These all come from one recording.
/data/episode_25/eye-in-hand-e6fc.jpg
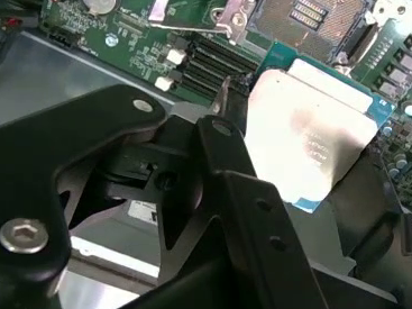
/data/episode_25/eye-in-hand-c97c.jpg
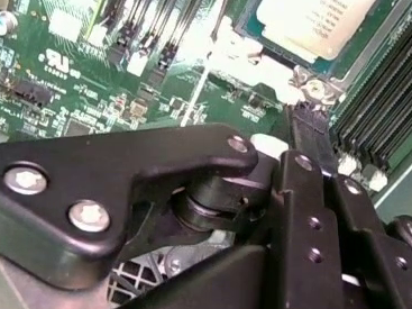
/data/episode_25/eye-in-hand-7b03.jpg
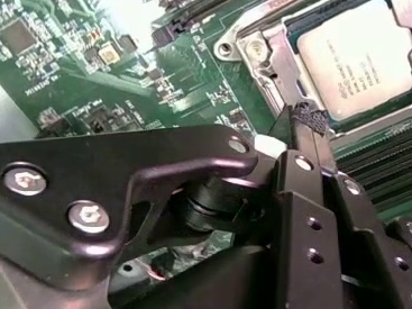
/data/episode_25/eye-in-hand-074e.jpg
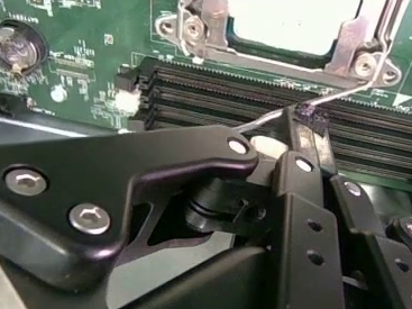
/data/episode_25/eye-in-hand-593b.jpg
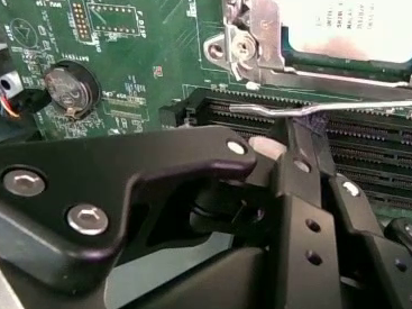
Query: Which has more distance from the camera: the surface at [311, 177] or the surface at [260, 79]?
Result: The surface at [260, 79].
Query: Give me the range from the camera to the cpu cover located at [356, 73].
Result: 13.7 cm.
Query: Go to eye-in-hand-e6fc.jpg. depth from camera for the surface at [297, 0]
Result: 25.5 cm.
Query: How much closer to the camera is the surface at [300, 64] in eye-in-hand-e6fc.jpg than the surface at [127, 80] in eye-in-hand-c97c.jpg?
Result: 9.5 cm.
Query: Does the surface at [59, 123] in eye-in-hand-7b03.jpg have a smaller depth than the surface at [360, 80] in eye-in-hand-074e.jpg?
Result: No.
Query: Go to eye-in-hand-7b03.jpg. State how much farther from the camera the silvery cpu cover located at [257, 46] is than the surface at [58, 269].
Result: 11.1 cm.
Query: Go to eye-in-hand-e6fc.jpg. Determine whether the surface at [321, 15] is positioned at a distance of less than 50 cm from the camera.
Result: Yes.
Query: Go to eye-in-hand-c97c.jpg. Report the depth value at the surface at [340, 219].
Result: 11.0 cm.
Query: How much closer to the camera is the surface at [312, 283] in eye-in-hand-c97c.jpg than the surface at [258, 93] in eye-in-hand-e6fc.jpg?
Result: 6.5 cm.
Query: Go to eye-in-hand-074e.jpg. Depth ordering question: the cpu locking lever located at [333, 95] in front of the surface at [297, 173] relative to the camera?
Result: No.
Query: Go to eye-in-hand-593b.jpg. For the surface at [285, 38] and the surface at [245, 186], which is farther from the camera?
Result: The surface at [285, 38].
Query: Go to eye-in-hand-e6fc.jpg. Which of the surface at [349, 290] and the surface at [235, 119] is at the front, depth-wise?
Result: The surface at [349, 290].
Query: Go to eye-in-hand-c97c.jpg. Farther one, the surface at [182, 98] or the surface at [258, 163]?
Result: The surface at [182, 98].
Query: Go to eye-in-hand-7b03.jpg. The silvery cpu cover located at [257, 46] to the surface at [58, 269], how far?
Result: 13.4 cm.
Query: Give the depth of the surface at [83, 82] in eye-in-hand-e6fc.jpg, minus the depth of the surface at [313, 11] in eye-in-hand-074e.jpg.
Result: 11.9 cm.
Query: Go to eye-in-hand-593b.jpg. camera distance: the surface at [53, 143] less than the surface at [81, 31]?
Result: Yes.
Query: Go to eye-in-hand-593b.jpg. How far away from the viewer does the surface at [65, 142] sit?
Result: 9.0 cm.
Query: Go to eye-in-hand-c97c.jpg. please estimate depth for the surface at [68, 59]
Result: 22.7 cm.
